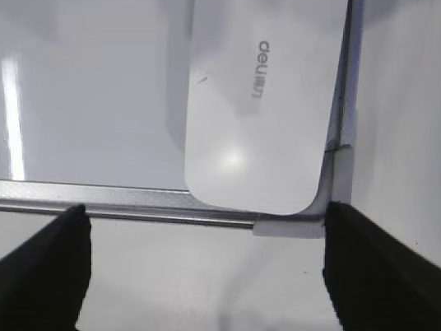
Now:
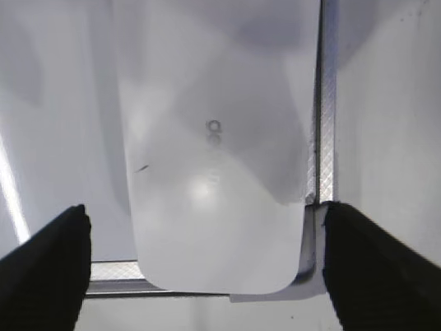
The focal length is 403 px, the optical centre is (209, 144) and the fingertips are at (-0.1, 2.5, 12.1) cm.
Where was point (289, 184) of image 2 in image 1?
[316, 116]
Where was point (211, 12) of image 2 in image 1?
out of view
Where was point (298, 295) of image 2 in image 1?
[313, 233]
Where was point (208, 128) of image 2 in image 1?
[259, 47]
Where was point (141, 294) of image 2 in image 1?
[180, 220]
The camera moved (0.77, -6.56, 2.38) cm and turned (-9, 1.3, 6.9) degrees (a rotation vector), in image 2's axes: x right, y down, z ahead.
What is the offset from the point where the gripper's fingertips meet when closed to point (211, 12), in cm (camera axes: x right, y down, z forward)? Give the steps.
Same point in image 1: out of view, so can't triangulate
Depth ≈ 12.7 cm
Right of the camera = (x − centre x) × depth / focal length = (211 − 209) × 12.7 / 403 = 0.1 cm
Down from the camera = (y − centre y) × depth / focal length = (12 − 144) × 12.7 / 403 = -4.2 cm
Offset = (right, down, depth) − fingertips = (0.1, -4.2, 12.7) − (-0.1, 2.5, 12.1) = (0.2, -6.7, 0.6) cm
Would closing now pinch that exact spot? no
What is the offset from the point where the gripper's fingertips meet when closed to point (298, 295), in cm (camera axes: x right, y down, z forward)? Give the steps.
Same point in image 1: (313, 233)
Lens distortion: small
Without the rotation = (313, 233) rotated by (9, -1.3, -6.9) degrees = (307, 156)
Disparity in y = 156 − 295 = -139 px
Pixels from centre = 156 − 144 = 12 px
Depth = (focal length × move down − pixels from centre × move ahead) / disparity = (403 × (-6.56) − 12 × 2.38) / (-139) = (-2643.68 − 28.56) / (-139) = -2672.24 / (-139) = 19.2 cm
Right of the camera = (x − centre x) × depth / focal length = (298 − 209) × 19.2 / 403 = 4.2 cm
Down from the camera = (y − centre y) × depth / focal length = (295 − 144) × 19.2 / 403 = 7.2 cm
Offset = (right, down, depth) − fingertips = (4.2, 7.2, 19.2) − (-0.1, 2.5, 12.1) = (4.3, 4.7, 7.1) cm
Would closing now pinch that exact spot? no
